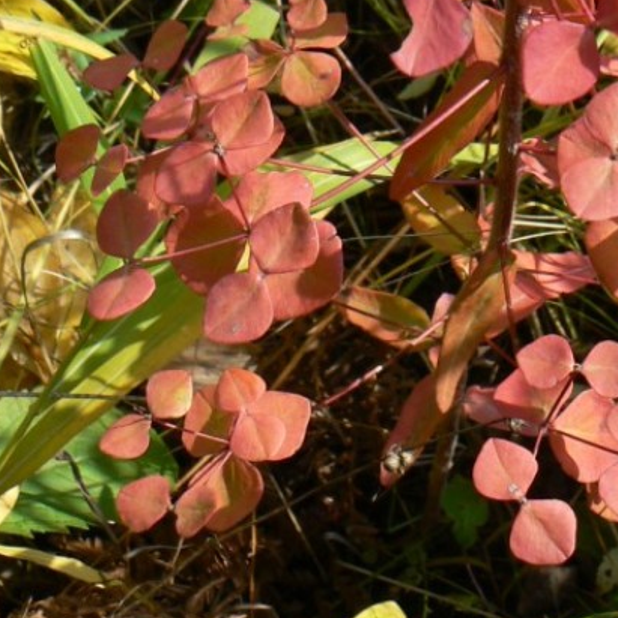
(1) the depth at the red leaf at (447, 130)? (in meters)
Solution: 0.611
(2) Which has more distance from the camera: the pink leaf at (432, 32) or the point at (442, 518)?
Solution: point at (442, 518)
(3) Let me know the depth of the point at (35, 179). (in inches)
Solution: 32.1
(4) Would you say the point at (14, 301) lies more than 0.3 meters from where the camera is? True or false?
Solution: true
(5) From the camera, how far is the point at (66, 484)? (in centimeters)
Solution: 73.0
